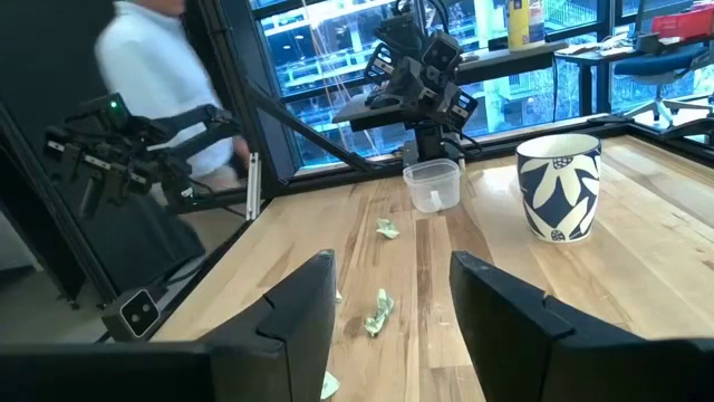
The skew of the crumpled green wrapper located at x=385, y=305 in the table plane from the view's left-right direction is 67 degrees.
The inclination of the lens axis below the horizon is 21 degrees.
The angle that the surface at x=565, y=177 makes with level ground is 89 degrees.
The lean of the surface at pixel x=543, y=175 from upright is 4 degrees.
